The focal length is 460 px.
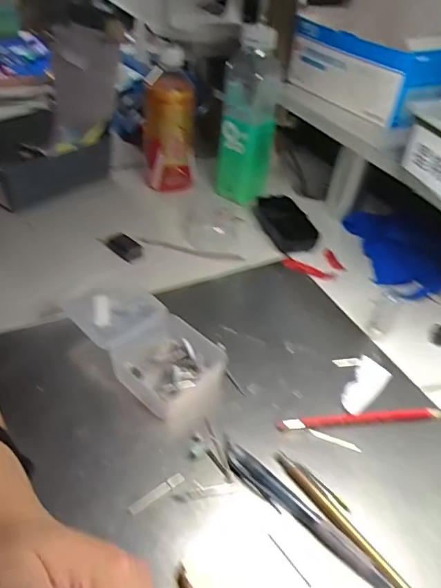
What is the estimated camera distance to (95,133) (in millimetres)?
586

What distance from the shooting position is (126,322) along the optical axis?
16.11 inches

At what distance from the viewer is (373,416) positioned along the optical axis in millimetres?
384

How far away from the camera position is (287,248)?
0.57 metres

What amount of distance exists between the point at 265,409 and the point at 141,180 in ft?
1.32

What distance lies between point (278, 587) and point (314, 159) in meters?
0.70

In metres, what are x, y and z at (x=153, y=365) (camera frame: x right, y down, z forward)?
(-0.059, 0.063, 0.401)

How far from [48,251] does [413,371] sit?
0.43 m

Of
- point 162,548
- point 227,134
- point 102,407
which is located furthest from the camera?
point 227,134

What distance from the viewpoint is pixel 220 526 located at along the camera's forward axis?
31.3cm

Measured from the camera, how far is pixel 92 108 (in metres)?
0.69

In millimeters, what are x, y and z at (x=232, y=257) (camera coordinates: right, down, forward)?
(15, -44, 551)

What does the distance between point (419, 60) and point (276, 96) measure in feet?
0.55

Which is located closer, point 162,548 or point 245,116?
point 162,548

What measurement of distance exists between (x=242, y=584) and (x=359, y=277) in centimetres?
35.1

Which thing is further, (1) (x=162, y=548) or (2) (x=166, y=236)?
(2) (x=166, y=236)

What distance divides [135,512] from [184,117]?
46.0 centimetres

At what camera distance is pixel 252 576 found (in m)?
0.30

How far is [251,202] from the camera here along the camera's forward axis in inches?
24.47

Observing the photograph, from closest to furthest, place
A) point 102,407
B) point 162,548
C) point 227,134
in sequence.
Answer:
point 162,548 → point 102,407 → point 227,134

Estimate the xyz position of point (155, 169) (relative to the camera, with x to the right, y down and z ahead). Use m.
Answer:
(-0.088, -0.170, 0.622)

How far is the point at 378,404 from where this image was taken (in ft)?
1.30

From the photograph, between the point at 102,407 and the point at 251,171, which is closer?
the point at 102,407
